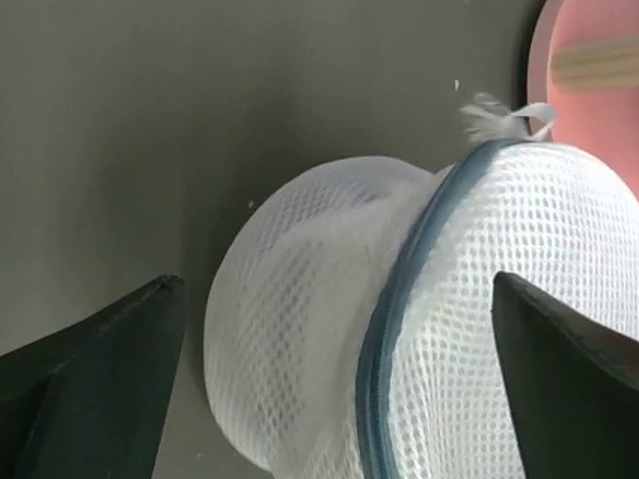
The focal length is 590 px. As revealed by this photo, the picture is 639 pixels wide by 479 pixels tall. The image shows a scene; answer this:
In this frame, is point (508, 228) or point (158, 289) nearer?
point (158, 289)

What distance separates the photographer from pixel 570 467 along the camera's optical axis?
99mm

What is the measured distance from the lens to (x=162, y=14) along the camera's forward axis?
0.244 m

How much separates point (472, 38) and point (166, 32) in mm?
194

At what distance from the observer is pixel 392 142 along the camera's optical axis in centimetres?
32.3

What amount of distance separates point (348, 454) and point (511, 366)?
65mm

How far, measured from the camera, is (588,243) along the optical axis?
202 mm

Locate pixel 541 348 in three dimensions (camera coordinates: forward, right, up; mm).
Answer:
(112, 42, -21)

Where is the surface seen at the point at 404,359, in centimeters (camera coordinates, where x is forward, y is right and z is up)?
(17.0, 2.4, -3.4)

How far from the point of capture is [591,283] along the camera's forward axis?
0.204 metres

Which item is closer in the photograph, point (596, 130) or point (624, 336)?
point (624, 336)

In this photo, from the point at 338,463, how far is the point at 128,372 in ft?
0.288

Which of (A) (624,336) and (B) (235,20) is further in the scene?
(B) (235,20)

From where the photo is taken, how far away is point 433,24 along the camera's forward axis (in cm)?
33.3

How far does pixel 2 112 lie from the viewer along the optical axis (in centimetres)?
21.5

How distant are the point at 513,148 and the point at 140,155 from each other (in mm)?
149

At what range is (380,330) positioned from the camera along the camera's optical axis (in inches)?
6.55

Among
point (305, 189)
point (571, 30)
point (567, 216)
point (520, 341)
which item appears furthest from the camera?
point (571, 30)

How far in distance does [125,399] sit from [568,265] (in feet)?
0.490

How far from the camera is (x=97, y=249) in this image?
239mm

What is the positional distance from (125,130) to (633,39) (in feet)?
0.891

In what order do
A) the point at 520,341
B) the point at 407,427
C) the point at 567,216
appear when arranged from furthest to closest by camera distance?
the point at 567,216
the point at 407,427
the point at 520,341

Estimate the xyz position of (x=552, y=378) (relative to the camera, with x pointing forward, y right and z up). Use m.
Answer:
(0.107, 0.042, -0.025)
